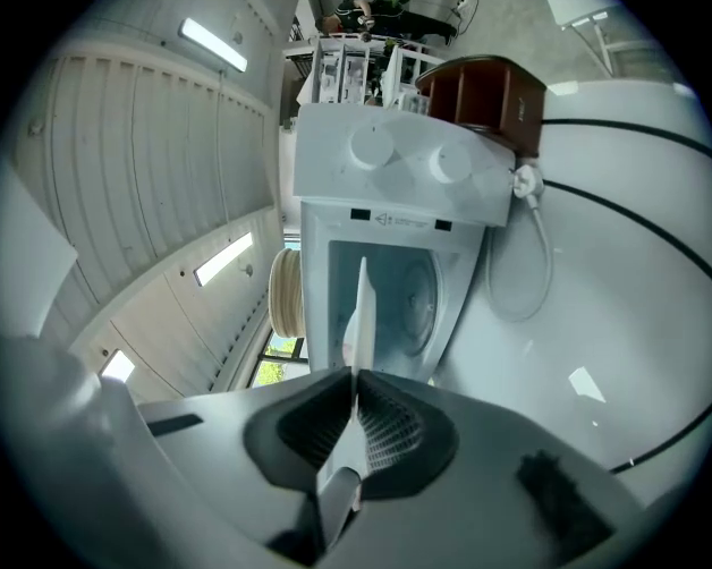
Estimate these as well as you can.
Tell me by how much point (481, 248) is farther from the camera than the control knobs at (366, 147). Report lengths in centimetres. Leave out the unit.
=> 9.5
Is point (220, 175) at a shallower depth than point (301, 357)?
=> Yep.
Camera-to-point (237, 152) range in centimetres? Leave out the unit.
=> 186.7
Could you work out the distance between point (281, 287) and the control knobs at (366, 147) in centimetres? Leave out the unit.
=> 27.4
Estimate the distance between the camera and point (445, 251). Report lengths in centimetres. Leave out the unit.
=> 20.8
how far is point (237, 152) from point (301, 357) in real life
Report lengths in centimetres. Leave out the unit.
=> 338.3
What's the range from the camera to point (203, 228) in centimetres? Leave out the unit.
=> 160.5
